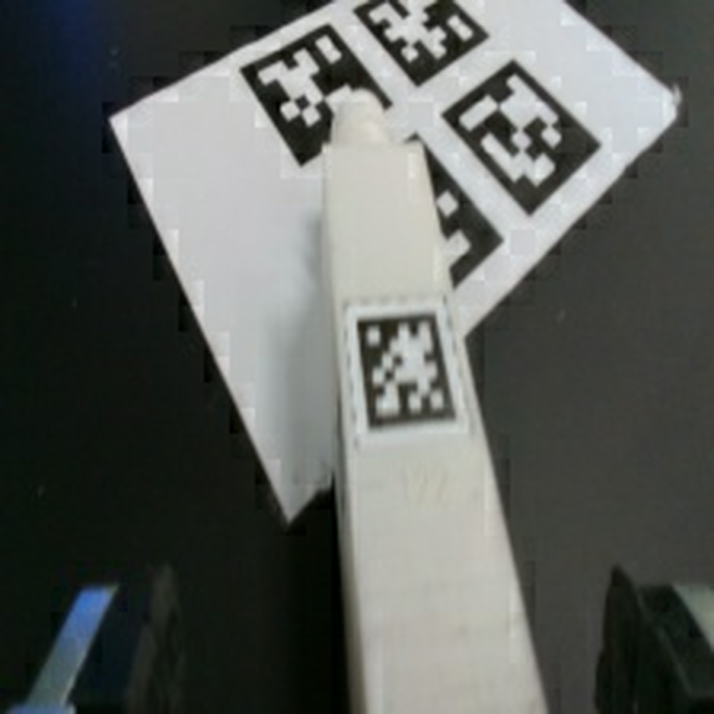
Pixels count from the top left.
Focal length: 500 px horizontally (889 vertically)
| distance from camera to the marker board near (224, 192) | 18.5 cm |
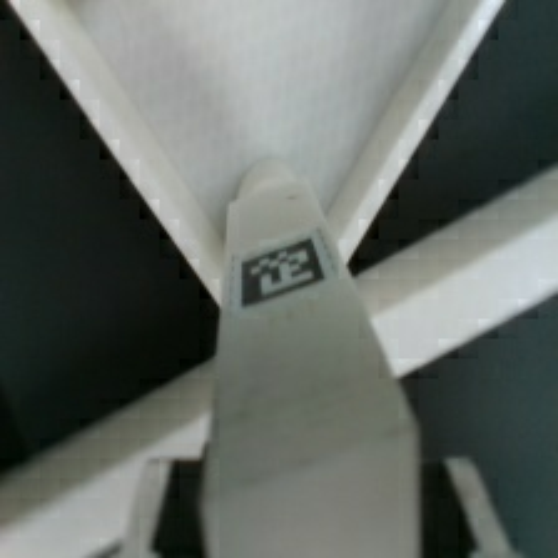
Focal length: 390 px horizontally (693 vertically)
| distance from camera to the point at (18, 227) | 17.5 cm |
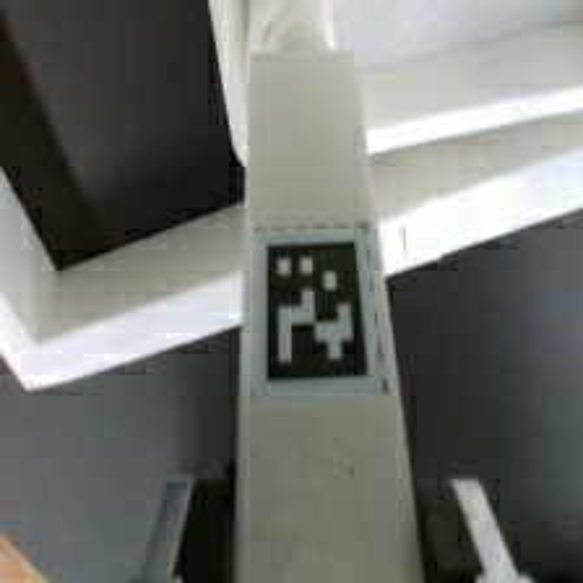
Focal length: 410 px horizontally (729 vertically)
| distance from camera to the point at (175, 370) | 27.2 cm |
